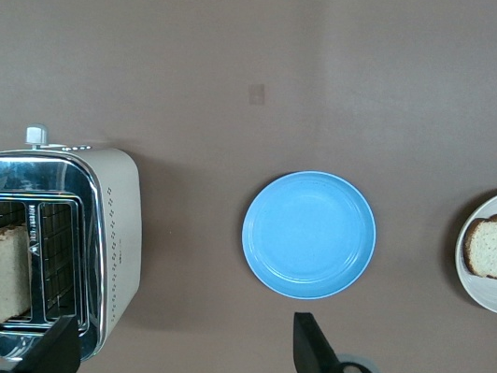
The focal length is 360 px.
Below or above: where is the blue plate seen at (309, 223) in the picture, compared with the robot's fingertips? above
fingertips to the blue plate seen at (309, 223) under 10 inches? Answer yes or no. no
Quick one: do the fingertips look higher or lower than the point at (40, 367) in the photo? higher
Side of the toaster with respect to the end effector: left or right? left
